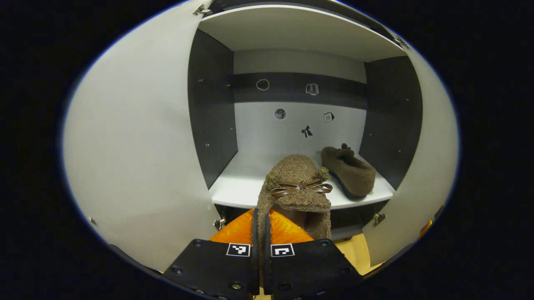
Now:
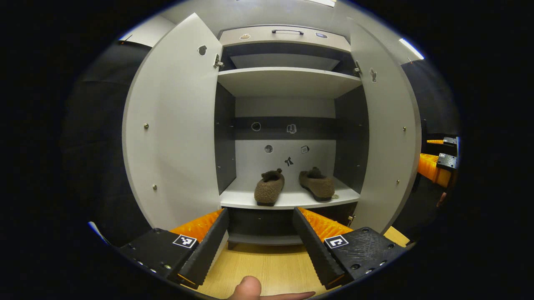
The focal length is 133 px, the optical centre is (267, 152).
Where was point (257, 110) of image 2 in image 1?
[264, 64]
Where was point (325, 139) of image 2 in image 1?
[353, 108]
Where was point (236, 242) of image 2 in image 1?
hidden
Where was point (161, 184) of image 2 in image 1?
[106, 209]
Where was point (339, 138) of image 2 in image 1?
[370, 109]
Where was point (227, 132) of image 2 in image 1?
[222, 93]
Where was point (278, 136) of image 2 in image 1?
[293, 97]
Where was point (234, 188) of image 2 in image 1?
[234, 172]
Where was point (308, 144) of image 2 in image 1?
[333, 111]
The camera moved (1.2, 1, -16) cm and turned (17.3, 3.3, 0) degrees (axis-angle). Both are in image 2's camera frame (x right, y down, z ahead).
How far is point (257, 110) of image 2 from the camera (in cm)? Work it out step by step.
In image 1: (264, 64)
Lens distortion: too large to triangulate
Depth by eye ≈ 61.4 cm
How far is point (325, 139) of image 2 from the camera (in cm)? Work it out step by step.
In image 1: (353, 108)
Lens distortion: too large to triangulate
Depth by eye ≈ 61.3 cm
